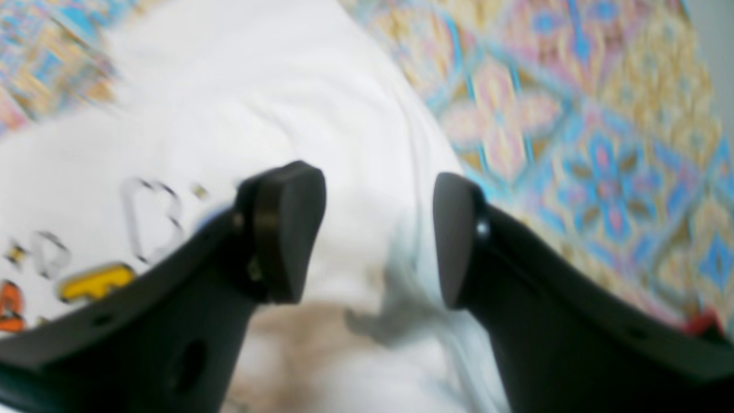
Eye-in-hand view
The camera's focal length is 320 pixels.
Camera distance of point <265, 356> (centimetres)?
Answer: 24.1 cm
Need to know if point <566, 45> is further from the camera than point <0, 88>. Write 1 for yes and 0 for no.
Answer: 0
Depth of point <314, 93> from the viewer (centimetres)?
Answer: 24.8 cm
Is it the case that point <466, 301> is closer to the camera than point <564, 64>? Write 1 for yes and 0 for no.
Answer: 1
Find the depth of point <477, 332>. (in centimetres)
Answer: 22.7 cm
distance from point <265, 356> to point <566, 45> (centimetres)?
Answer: 31.5 cm
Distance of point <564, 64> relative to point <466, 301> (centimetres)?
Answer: 21.9 cm
